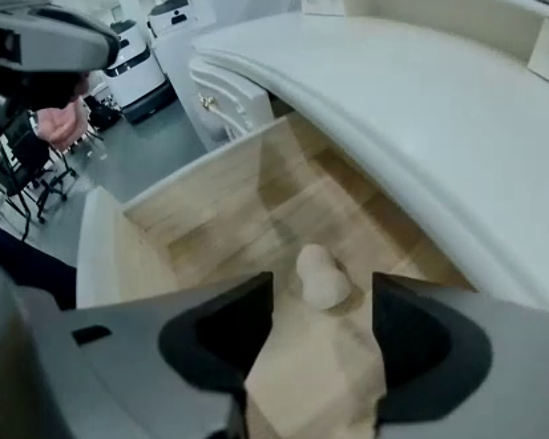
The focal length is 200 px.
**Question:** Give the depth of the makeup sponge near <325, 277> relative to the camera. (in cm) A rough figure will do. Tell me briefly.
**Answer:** Around 16 cm.

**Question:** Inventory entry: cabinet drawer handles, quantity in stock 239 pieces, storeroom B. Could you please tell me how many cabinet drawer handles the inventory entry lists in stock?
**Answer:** The inventory entry lists 239 pieces in stock.

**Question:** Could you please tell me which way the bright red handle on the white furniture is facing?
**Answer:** The handle on the white furniture is not bright red; it looks white with gold-coloured parts.

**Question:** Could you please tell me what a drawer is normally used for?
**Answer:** A drawer is normally used for storing items and keeping them out of the way.

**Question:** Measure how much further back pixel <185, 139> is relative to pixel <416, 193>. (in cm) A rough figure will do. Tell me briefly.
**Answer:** Around 170 cm deeper.

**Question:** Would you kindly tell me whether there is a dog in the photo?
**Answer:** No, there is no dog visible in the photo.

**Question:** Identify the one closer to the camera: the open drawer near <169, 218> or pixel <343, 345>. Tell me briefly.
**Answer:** Going with pixel <343, 345>.

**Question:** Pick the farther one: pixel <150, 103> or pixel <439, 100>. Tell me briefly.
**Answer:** Looks like pixel <150, 103>.

